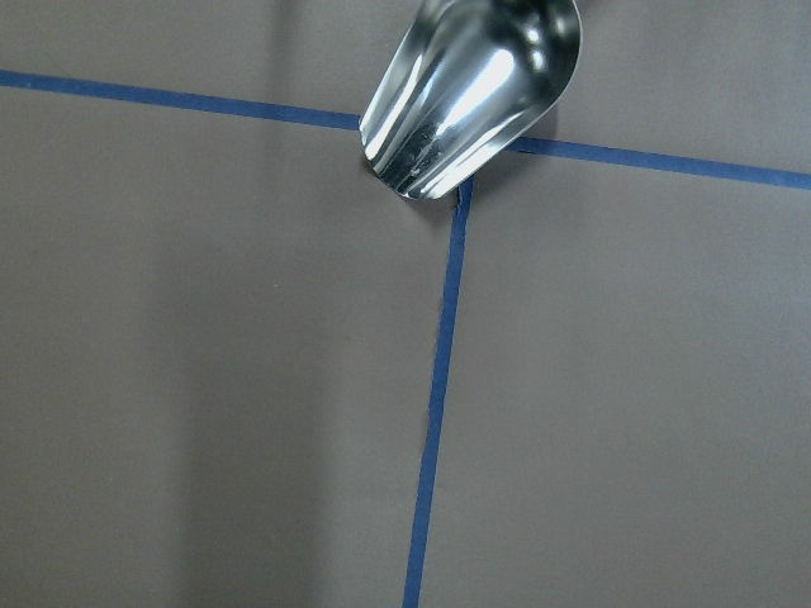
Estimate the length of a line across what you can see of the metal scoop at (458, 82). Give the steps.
Actual size ≈ 9.0 cm
Edges: (398, 49), (532, 122)
Size in pixels = √((532 - 398)² + (122 - 49)²) = 153 px
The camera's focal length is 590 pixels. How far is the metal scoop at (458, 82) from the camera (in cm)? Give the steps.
Distance from the camera = focal length · actual size / size in pixels = 590 · 9.0 / 153 = 34.7 cm
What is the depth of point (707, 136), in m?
0.375
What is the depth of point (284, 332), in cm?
37.6
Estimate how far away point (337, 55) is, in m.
0.375
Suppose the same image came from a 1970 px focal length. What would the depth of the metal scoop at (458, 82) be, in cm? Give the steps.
Distance from the camera = focal length · actual size / size in pixels = 1970 · 9.0 / 153 = 115.9 cm
